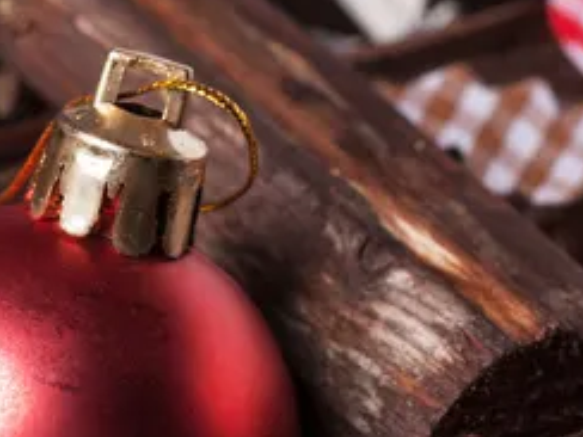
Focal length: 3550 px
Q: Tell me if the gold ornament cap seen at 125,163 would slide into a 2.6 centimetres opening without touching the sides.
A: Yep.
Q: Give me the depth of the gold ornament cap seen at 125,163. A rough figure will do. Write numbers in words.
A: Twenty-nine centimetres.
